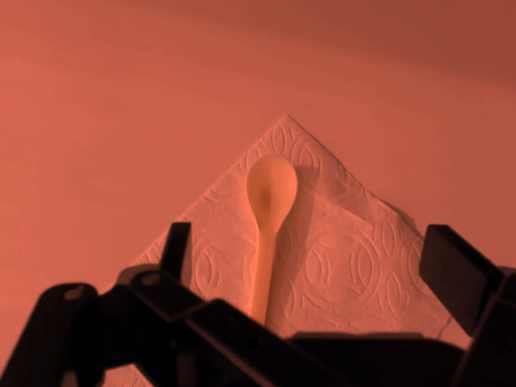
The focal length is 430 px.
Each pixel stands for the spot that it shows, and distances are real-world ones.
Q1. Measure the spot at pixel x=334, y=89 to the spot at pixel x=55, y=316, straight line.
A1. 28.0 cm

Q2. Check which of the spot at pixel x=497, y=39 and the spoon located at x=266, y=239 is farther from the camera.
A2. The spot at pixel x=497, y=39

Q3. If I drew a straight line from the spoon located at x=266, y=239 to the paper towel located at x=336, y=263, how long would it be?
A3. 5.2 cm

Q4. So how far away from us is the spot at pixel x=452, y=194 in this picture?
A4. 33.3 cm

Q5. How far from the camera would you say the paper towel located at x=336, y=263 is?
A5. 29.3 cm

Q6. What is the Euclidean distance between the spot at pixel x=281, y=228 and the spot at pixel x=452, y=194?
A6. 13.7 cm

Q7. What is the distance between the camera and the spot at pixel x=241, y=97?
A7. 31.2 cm

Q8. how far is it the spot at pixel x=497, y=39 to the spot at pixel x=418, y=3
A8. 7.5 cm

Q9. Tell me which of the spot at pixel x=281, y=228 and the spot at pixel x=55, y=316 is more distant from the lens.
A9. The spot at pixel x=281, y=228

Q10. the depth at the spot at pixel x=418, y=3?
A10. 37.3 cm

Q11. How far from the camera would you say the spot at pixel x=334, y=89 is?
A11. 33.3 cm

